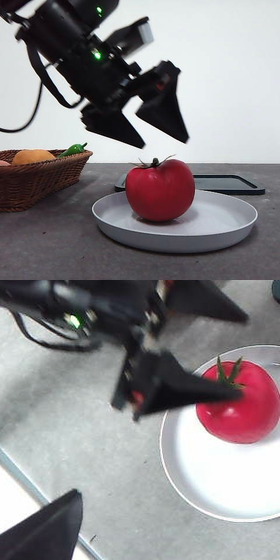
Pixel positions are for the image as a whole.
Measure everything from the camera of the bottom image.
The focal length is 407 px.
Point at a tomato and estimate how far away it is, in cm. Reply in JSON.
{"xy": [240, 405], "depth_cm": 35.0}
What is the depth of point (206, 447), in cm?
41.3
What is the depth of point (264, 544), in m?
0.353
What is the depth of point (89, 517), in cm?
42.7
